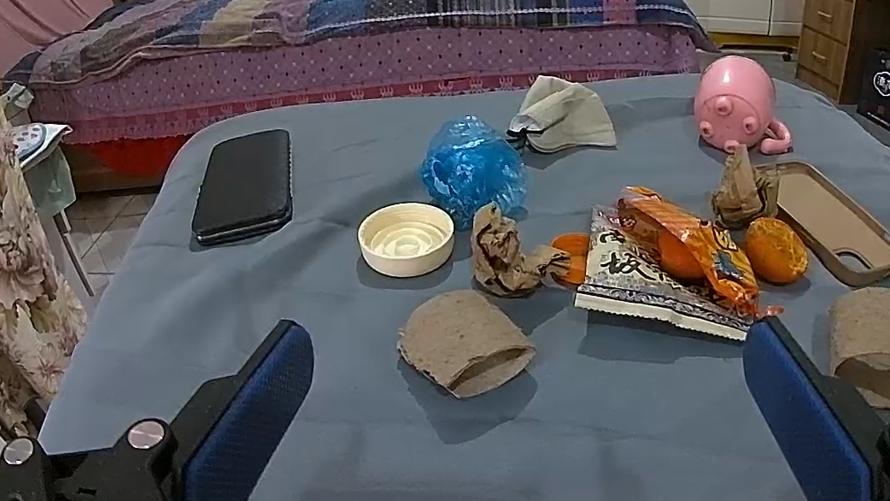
If the items were listed from top to bottom as they appear in the image, would the flattened cardboard tube at column 466, row 344 come before the orange snack wrapper at column 688, row 254?

No

If the grey mask at column 569, row 117 and the orange snack wrapper at column 688, row 254 swapped places, would the grey mask at column 569, row 117 end up closer to the camera than it is now?

Yes

If the flattened cardboard tube at column 466, row 344 were moved slightly rightward in the frame, would it get farther from the orange snack wrapper at column 688, row 254 in the image?

No

In a pixel editor, which arrow, left or right, would you hold to drag a marker placed on the flattened cardboard tube at column 466, row 344 over to the printed packet at column 646, row 288?

Right

In a Cartesian frame with y pointing up over the image, would subtracting the y of the grey mask at column 569, row 117 from the y of the white lid at column 406, row 238 give a positive or negative number?

Negative

